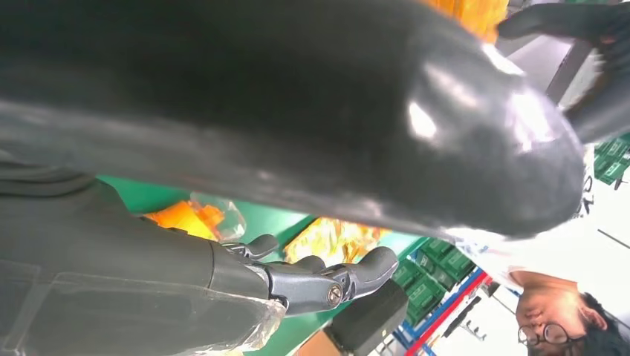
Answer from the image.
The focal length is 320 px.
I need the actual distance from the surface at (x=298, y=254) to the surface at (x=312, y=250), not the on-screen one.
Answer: Looks like 30 millimetres.
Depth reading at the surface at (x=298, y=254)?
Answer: I'd say 482 millimetres.
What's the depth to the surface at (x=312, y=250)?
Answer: Around 503 millimetres.
